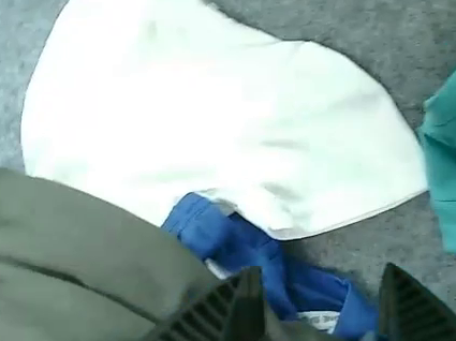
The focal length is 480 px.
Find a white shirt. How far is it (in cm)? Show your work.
Position in the image: (219, 122)
Edge pixels: (44, 48), (412, 197)
Size in the image = √((412 - 44)² + (197 - 48)²) = 397 px
Real size ≈ 20.7 cm
Distance = focal length · real size / size in the image = 480 · 20.7 / 397 = 25.0 cm
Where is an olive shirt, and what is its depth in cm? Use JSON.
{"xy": [58, 295], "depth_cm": 19.6}
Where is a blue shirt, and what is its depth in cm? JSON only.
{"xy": [273, 267], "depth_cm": 23.7}
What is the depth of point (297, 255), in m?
0.27
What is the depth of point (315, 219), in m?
0.25
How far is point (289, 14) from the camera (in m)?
0.26
